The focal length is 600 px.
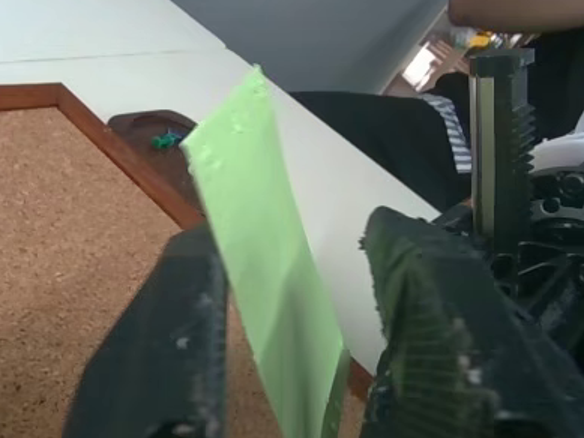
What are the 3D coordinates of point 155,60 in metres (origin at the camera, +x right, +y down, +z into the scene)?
(-0.106, -0.123, 0.447)

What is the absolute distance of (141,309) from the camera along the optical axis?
2.69 inches

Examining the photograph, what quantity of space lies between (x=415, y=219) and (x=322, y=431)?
0.051m

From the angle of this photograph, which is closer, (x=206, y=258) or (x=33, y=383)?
(x=206, y=258)

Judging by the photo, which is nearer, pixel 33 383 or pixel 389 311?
pixel 389 311

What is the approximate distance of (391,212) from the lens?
0.103 metres

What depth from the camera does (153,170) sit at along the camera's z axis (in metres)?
0.291

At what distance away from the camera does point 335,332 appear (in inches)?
5.47

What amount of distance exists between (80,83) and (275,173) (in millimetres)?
275

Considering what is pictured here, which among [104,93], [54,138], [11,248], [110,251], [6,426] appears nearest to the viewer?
[6,426]

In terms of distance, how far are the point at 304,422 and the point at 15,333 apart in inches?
4.47

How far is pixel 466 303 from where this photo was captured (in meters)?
0.071

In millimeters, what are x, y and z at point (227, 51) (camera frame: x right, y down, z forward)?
(-69, -179, 620)

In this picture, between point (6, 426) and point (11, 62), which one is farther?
point (11, 62)

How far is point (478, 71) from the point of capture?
0.434ft

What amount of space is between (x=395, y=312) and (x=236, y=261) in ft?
0.075

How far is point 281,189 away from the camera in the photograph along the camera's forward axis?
113mm

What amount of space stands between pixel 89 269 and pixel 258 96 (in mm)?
142

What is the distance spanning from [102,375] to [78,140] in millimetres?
238

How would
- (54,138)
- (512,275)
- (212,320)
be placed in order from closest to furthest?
1. (212,320)
2. (512,275)
3. (54,138)

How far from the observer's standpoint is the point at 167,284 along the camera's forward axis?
0.234ft

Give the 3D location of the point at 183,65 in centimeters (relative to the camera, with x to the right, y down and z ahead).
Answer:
(-9.0, -12.8, 48.0)

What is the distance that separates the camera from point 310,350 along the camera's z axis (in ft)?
0.388
